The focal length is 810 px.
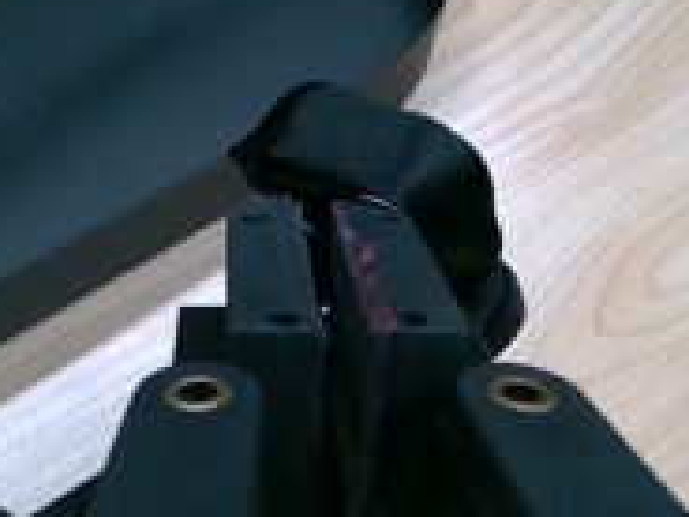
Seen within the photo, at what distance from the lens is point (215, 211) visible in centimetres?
23.1

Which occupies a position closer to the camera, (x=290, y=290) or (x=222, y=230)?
(x=290, y=290)

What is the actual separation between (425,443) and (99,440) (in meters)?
0.136

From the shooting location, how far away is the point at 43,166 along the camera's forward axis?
23.5cm

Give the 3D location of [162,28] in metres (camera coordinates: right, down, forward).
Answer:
(-0.064, -0.081, 0.274)

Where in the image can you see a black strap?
[368, 162]

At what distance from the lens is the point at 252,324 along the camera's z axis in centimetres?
7.9

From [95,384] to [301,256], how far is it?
13.0cm

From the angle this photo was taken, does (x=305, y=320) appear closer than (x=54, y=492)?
Yes

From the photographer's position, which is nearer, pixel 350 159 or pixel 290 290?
pixel 290 290

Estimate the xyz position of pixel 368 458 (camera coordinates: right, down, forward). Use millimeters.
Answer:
(2, 20, 83)

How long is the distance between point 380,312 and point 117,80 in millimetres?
203

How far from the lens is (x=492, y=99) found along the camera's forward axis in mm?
278

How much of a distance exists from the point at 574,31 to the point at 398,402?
252 millimetres

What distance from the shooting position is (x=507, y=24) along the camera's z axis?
0.985 feet

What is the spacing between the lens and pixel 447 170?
0.441ft

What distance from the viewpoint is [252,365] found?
0.079 metres

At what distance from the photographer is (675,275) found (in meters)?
0.247
